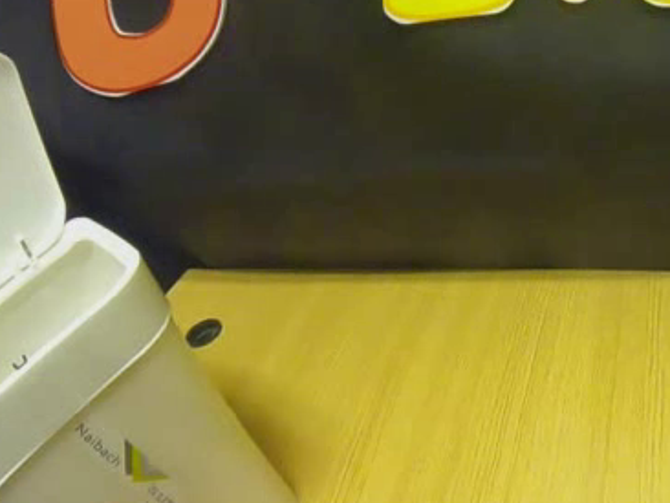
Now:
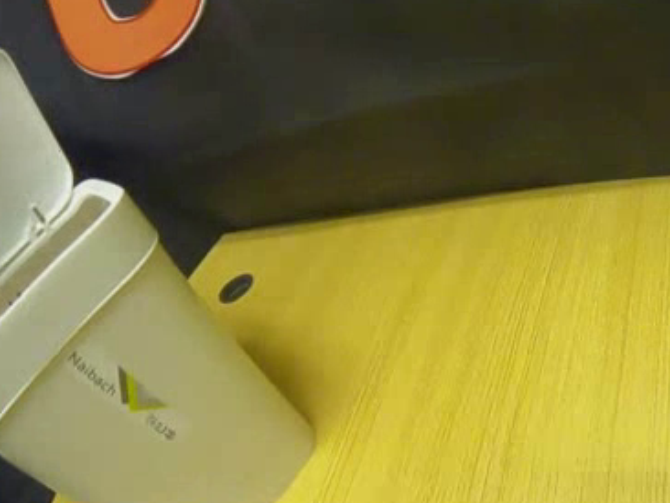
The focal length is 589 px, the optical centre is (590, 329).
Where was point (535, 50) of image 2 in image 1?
[547, 137]
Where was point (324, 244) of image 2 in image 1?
[299, 296]
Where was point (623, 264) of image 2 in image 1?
[605, 354]
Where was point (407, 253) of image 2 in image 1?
[387, 318]
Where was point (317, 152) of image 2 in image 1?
[306, 205]
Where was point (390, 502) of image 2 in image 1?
out of view
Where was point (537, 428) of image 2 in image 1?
out of view
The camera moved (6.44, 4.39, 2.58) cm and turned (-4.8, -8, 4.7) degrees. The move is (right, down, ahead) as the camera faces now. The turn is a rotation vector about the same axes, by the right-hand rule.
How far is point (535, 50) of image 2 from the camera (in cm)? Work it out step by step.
Match in image 1: (547, 137)
Lens distortion: too large to triangulate
Estimated depth ≈ 48.5 cm
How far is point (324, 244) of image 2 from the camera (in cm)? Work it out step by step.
Match in image 1: (299, 296)
Lens distortion: too large to triangulate
Estimated depth ≈ 67.7 cm
